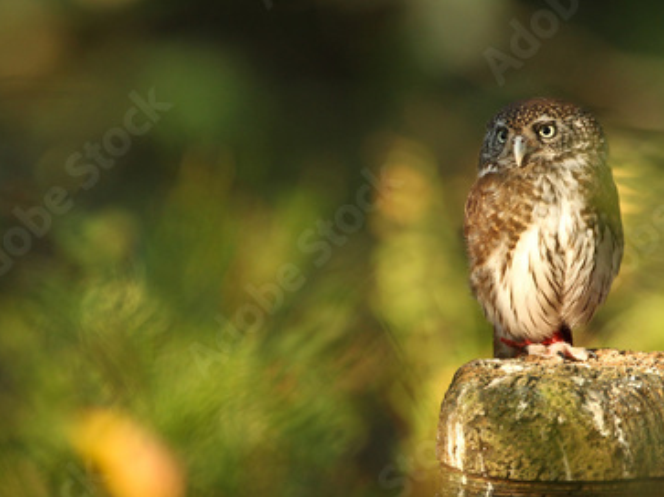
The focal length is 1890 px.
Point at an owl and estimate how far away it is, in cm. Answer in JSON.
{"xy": [542, 227], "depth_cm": 113.5}
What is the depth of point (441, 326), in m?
0.990
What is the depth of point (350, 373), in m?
0.854
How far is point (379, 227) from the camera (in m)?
1.050
